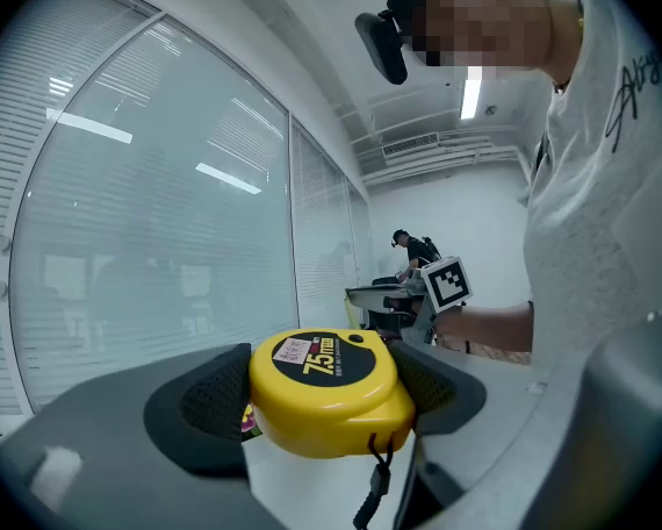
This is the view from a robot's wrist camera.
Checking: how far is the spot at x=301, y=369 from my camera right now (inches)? 3.3 inches
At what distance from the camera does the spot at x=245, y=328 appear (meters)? 0.634 meters
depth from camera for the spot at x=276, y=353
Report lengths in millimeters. 92 millimeters
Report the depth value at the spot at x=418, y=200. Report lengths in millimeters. 2802 millimeters
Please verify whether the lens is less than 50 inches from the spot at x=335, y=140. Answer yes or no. No
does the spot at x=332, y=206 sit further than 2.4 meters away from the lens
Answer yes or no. No
